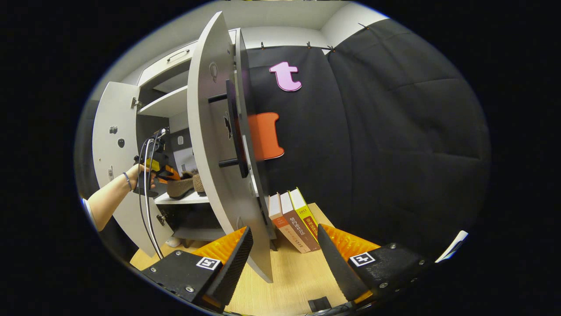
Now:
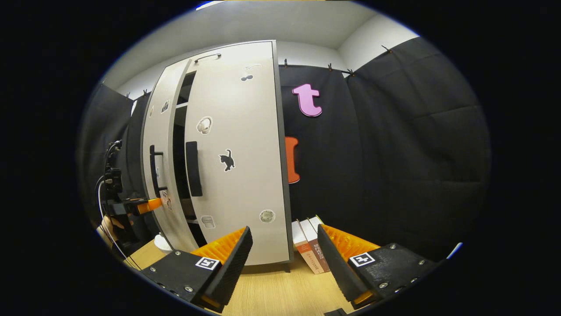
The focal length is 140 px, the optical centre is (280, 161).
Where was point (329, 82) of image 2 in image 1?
[308, 58]
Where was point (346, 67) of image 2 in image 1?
[327, 44]
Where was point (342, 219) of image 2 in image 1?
[328, 193]
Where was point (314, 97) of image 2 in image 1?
[292, 73]
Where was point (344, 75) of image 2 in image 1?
[325, 51]
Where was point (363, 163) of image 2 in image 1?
[348, 135]
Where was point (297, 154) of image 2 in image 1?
[279, 128]
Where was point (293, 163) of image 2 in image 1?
[275, 137]
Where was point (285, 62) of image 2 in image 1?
[261, 45]
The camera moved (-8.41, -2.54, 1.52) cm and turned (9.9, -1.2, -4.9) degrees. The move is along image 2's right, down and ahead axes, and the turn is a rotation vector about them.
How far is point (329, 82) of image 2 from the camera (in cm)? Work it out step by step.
Same point in image 1: (308, 58)
Lens distortion: too large to triangulate
Estimated depth ≈ 87.2 cm
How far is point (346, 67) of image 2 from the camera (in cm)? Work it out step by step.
Same point in image 1: (327, 44)
Lens distortion: too large to triangulate
Estimated depth ≈ 90.9 cm
